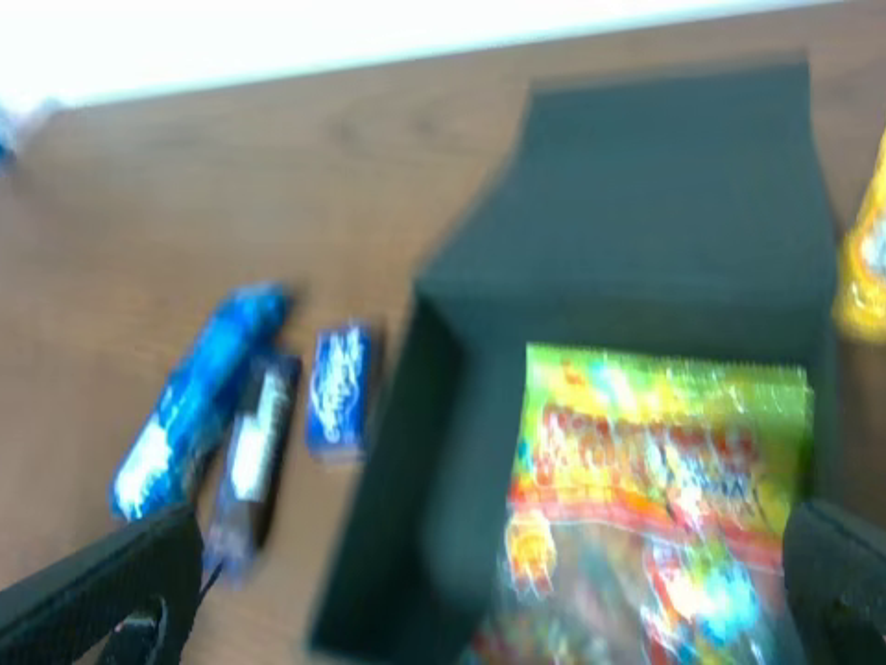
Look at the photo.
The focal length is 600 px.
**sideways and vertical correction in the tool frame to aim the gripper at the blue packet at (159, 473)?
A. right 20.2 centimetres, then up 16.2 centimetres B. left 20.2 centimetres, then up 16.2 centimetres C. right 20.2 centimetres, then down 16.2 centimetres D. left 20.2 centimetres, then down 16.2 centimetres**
D

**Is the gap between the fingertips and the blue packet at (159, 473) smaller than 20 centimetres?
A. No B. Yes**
A

